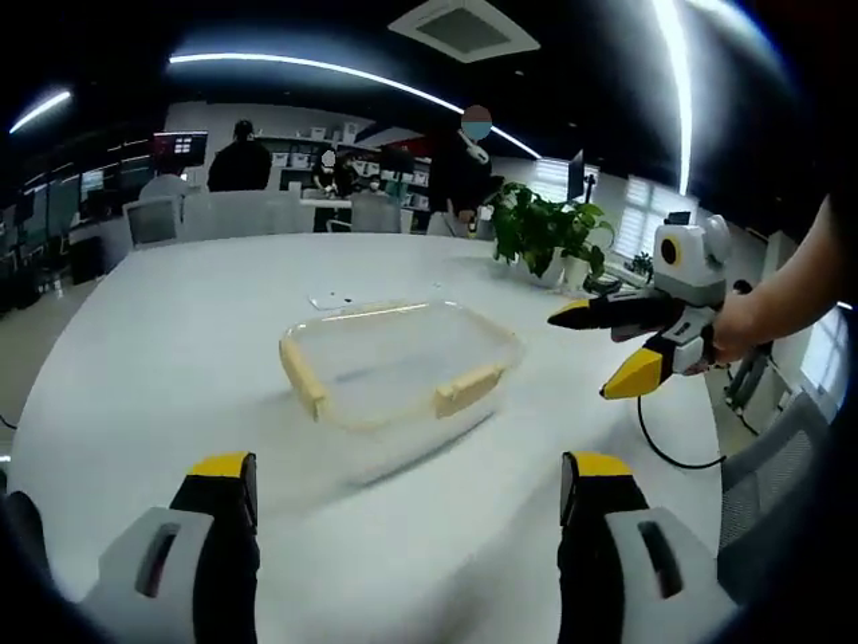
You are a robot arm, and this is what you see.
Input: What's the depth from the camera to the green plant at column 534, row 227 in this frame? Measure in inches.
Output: 26.2 in
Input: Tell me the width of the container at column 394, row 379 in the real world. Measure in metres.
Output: 0.125 m
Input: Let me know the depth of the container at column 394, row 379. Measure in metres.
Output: 0.274 m
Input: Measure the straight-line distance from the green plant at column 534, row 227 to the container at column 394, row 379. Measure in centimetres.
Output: 58.9 cm
